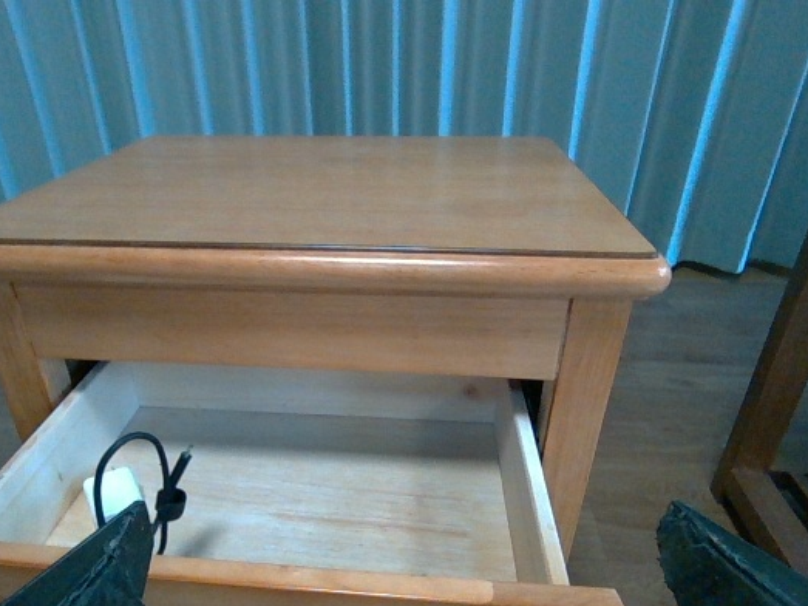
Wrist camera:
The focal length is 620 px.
Query: Gripper-frame vertical error to the drawer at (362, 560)? Use cm.
Result: down: 24.8
